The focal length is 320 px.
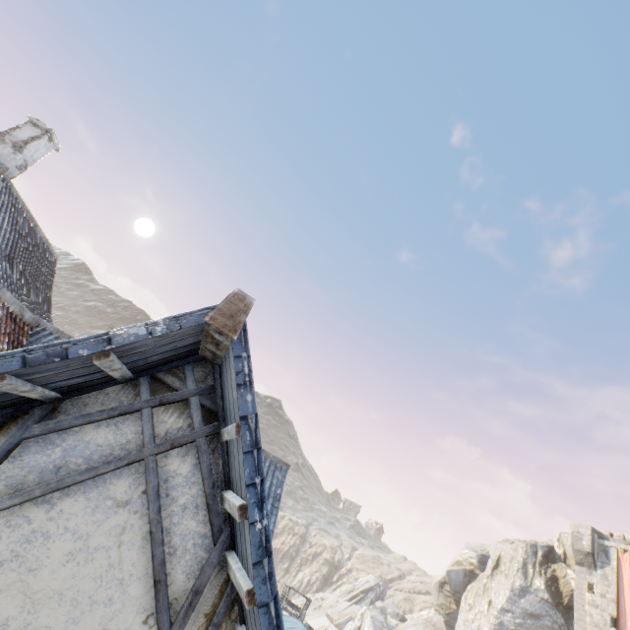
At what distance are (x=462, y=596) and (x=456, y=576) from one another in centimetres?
167

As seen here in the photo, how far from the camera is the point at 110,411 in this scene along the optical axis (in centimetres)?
236

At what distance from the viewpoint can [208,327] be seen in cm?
209

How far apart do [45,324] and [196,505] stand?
8.55 meters

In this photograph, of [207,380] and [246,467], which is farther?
[207,380]

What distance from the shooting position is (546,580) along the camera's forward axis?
27.3m

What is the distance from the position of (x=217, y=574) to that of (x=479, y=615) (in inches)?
1584

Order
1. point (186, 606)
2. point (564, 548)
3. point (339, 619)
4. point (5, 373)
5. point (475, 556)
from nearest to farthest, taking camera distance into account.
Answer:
point (5, 373) < point (186, 606) < point (564, 548) < point (475, 556) < point (339, 619)

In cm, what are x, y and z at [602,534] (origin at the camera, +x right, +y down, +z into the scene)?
(2255, 1715, 2467)

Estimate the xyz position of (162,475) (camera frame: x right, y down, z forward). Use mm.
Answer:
(-1143, 1209, 2367)

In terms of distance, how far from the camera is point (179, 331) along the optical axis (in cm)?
200

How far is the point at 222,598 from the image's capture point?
221cm

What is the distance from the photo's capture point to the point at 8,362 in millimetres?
1597

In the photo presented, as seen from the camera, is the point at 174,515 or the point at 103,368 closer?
the point at 103,368

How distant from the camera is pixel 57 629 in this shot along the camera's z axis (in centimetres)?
190

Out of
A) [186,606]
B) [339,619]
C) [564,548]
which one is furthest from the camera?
[339,619]

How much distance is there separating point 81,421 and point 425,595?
255 feet

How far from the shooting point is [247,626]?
208 centimetres

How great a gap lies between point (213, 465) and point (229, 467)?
200 mm

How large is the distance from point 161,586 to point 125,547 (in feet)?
1.16

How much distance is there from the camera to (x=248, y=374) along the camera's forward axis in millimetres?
2043

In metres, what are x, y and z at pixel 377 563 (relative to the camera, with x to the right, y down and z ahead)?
(13.11, 52.13, 66.06)

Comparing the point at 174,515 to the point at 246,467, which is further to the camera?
the point at 174,515
